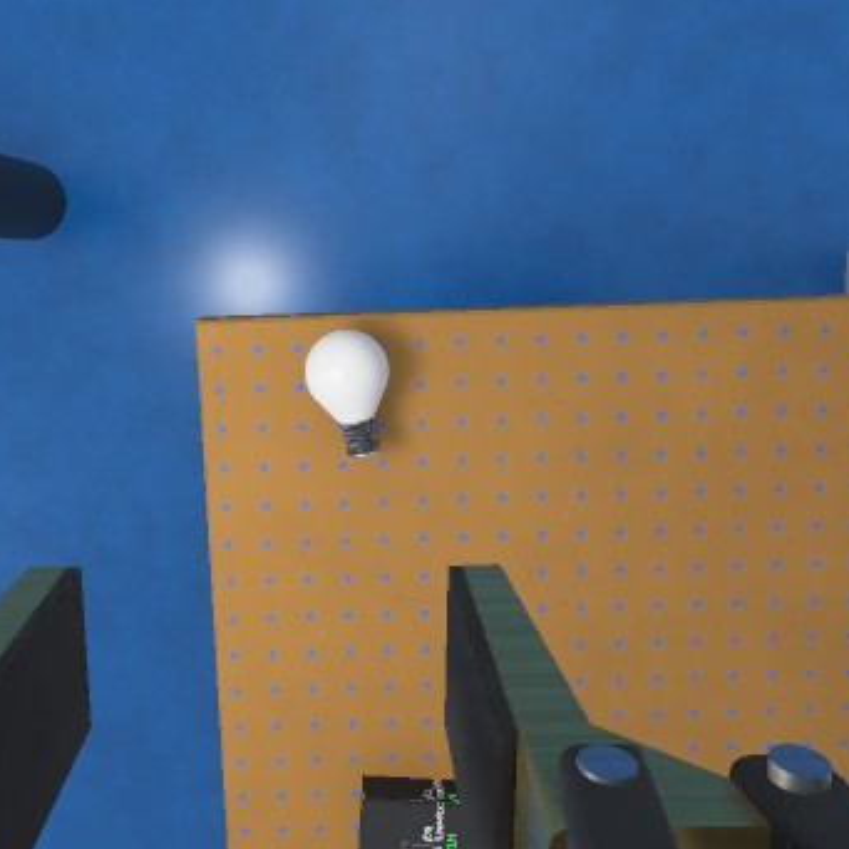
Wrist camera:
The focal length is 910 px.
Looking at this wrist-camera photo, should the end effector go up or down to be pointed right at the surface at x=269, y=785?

down

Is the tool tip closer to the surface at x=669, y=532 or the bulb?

bulb

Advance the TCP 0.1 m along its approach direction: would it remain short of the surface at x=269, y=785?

yes

